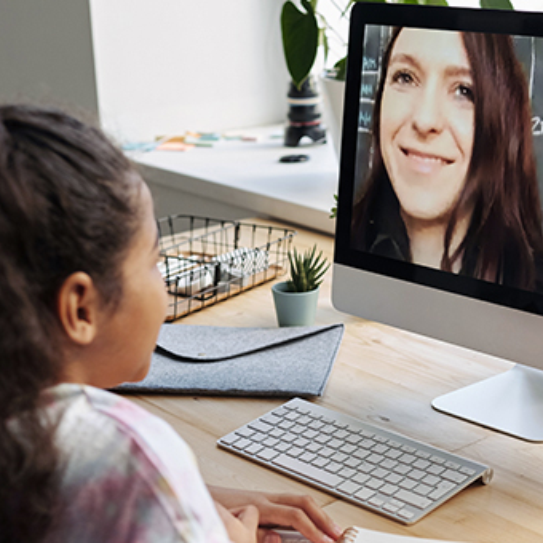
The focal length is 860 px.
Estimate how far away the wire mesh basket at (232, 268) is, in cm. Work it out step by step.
Edge pixels: (158, 266), (287, 266)
Real size ≈ 22.0 cm
Size in pixels = 287 − 158 = 129 px
Distance from the camera = focal length × real size / size in pixels = 860 × 22.0 / 129 = 146.7 cm
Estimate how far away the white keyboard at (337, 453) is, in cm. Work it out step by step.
Edge pixels: (217, 441), (492, 475)
Real size ≈ 29.1 cm
Size in pixels = √((492 − 217)² + (475 − 441)²) = 277 px
Distance from the camera = focal length × real size / size in pixels = 860 × 29.1 / 277 = 90.3 cm
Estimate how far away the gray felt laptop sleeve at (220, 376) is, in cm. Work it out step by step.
Edge pixels: (114, 388), (324, 388)
Real size ≈ 27.8 cm
Size in pixels = 324 − 114 = 210 px
Distance from the camera = focal length × real size / size in pixels = 860 × 27.8 / 210 = 113.8 cm
